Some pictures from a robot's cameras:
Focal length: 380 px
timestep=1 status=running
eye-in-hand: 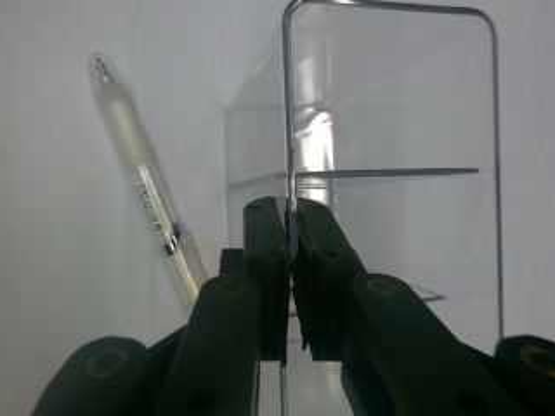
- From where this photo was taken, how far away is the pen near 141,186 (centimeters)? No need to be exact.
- 17 cm
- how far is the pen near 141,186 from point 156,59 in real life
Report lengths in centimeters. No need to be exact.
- 6 cm
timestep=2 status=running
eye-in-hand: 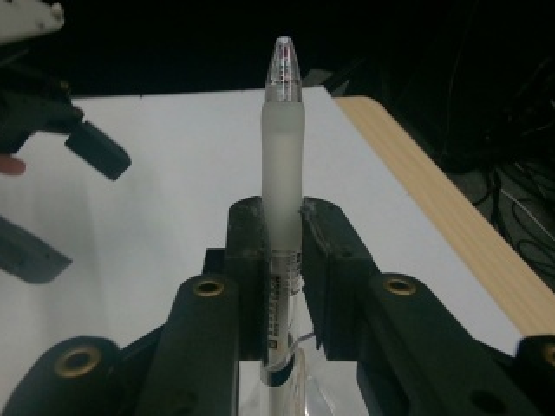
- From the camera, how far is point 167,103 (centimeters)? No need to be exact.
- 42 cm
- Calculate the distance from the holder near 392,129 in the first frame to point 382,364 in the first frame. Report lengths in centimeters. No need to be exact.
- 18 cm
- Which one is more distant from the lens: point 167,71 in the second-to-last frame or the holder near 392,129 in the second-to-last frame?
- The holder near 392,129 in the second-to-last frame
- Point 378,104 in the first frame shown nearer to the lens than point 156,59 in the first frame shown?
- No
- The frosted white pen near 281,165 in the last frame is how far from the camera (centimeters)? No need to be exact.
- 9 cm
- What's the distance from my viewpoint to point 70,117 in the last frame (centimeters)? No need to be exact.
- 23 cm
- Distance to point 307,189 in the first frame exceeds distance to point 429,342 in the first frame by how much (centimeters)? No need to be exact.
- 14 cm
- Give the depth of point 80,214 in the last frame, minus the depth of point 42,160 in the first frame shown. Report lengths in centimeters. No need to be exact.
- 14 cm
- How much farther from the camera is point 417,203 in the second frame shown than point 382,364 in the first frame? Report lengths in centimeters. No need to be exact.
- 35 cm
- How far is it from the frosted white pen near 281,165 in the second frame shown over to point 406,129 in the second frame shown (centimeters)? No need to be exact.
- 156 cm
